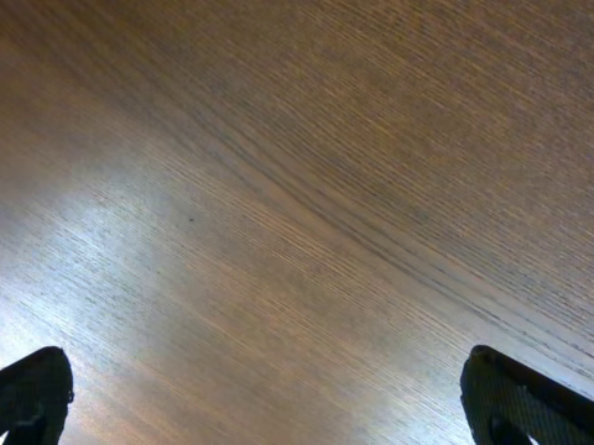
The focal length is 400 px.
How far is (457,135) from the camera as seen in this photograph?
19.8 cm

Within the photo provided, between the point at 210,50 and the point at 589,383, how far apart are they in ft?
0.891

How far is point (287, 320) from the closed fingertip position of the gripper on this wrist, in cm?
16.5

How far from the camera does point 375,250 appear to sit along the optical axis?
22.7cm

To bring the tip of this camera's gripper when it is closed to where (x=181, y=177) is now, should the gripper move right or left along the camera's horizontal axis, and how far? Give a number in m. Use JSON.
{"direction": "left", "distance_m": 0.063}

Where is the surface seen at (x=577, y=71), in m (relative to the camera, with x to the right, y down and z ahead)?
(0.120, -0.065, 0.179)

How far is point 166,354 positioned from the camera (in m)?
0.292

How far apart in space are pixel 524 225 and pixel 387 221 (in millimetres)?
65

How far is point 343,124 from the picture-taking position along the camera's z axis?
0.685 feet

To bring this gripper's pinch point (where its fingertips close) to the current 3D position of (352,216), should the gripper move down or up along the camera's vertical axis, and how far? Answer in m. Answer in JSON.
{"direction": "up", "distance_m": 0.037}

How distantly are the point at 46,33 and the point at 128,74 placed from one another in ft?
0.194

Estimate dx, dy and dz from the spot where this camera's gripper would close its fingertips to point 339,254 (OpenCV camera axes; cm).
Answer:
(3.1, -1.6, 13.8)

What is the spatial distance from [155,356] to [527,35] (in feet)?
0.982

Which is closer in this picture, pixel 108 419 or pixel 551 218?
pixel 551 218

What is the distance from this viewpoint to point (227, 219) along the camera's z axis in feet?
0.796

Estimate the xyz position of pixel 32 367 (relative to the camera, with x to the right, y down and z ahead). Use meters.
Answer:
(-0.054, 0.030, 0.078)

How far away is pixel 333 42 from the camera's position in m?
0.197

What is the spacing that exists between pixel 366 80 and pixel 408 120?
28 mm

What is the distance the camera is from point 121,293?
0.283 m

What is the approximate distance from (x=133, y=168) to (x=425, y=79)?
175 mm

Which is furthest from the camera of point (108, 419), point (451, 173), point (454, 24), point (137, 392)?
point (108, 419)

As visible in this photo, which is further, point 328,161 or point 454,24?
point 328,161

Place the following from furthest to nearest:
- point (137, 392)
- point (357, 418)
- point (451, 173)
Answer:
1. point (137, 392)
2. point (357, 418)
3. point (451, 173)

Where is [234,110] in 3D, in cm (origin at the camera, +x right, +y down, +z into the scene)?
(-3.5, -6.1, 21.9)

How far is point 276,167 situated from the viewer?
224 millimetres

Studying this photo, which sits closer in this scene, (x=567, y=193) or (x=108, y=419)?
(x=567, y=193)

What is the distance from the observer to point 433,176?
20.7 centimetres
